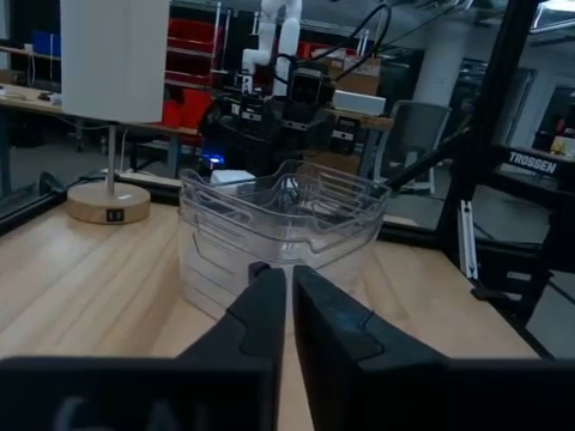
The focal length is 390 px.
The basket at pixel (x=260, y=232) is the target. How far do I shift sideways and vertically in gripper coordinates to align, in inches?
Move the gripper 0.4 inches left and 3.1 inches down.
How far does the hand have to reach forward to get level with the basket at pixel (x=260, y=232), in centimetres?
Estimated 23.8 centimetres.
